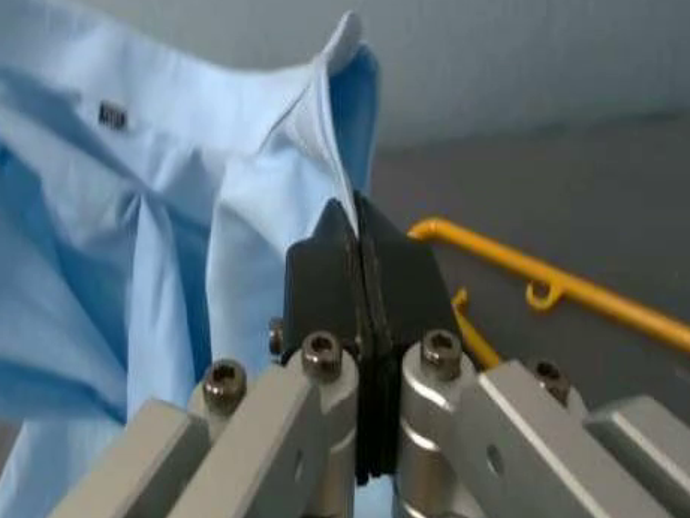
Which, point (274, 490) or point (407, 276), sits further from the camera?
point (407, 276)

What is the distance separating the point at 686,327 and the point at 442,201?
0.21 meters

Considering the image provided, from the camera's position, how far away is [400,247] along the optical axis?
0.409ft

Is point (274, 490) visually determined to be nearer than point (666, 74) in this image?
Yes

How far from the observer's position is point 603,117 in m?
0.50

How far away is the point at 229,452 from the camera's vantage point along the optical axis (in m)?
0.07

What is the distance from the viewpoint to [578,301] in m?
0.37

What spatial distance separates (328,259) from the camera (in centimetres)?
12.1

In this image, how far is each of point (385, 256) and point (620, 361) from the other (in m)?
0.28

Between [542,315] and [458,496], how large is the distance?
301 mm

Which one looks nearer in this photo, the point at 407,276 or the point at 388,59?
the point at 407,276

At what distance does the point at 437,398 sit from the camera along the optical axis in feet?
0.30

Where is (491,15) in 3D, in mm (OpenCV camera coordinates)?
(135, -169, 456)

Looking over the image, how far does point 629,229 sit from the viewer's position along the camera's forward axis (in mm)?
404

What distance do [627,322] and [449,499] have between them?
0.30 m

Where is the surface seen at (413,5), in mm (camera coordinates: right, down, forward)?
(65, -181, 462)

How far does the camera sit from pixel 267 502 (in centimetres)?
6.8

